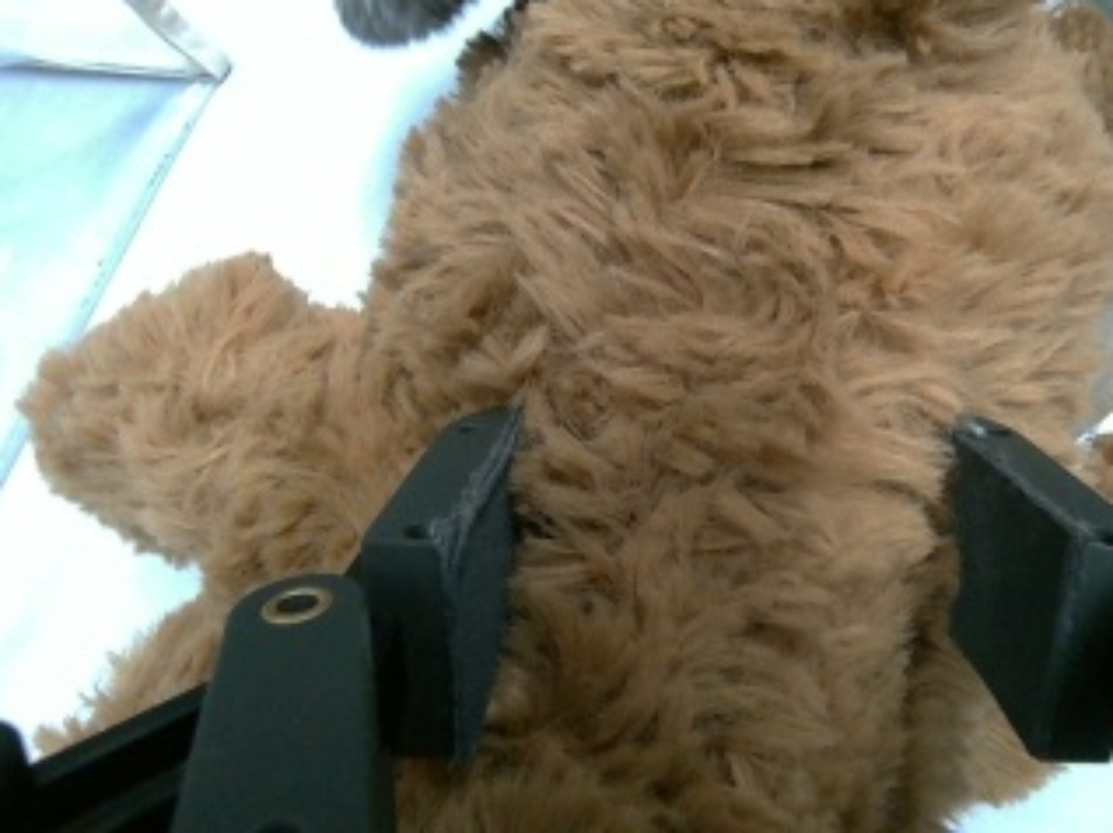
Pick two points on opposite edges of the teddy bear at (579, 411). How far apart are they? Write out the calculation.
Actual span ≈ 16.7 cm
Endpoints: (26, 411), (1083, 411)
Apparent span = 1083 - 26 = 1057 px
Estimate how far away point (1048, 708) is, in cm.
7.4
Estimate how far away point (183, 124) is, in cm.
26.3
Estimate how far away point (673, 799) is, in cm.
8.4
